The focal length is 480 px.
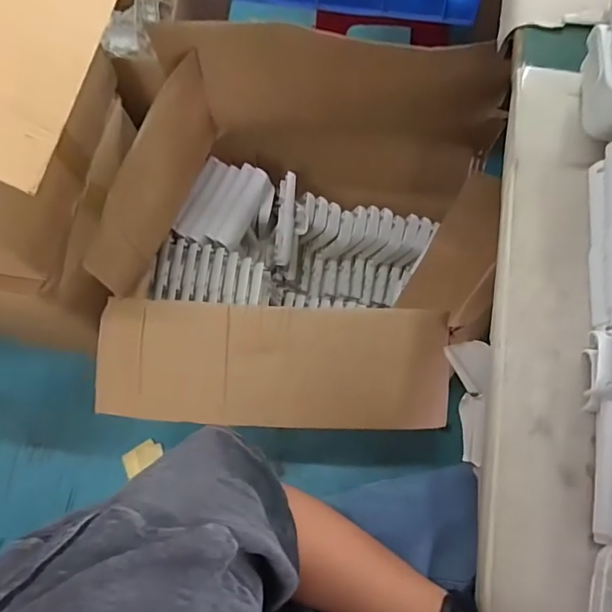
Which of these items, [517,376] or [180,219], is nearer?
[517,376]

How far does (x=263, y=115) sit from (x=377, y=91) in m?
0.256

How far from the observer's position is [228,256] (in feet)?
3.591

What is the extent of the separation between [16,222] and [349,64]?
701mm

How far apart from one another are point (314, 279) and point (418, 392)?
0.500 metres

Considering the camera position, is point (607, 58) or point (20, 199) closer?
point (607, 58)

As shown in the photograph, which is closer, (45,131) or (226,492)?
(226,492)

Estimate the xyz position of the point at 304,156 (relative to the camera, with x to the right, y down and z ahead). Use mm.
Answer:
(5, -346, 1153)

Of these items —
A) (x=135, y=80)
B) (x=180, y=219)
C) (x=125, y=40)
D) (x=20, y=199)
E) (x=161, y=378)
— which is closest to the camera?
(x=20, y=199)

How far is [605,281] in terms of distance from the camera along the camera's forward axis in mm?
457

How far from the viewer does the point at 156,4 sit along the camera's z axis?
4.366ft

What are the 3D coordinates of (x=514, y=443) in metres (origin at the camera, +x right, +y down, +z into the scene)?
(0.202, 0.133, 0.434)

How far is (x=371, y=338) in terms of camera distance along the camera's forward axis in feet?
2.843

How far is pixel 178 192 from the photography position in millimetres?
996

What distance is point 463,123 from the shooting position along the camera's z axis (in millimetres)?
1094

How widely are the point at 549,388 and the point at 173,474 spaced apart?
1.200 feet

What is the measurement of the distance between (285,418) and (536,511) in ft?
1.791

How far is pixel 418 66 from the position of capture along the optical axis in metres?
1.043

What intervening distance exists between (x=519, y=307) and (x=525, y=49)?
0.348 metres

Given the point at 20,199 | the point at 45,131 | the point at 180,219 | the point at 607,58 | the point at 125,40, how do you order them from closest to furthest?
1. the point at 607,58
2. the point at 45,131
3. the point at 20,199
4. the point at 180,219
5. the point at 125,40

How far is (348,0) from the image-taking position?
999 mm

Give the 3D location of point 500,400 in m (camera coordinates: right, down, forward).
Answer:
(0.194, 0.094, 0.451)

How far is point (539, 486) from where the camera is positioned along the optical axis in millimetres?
414
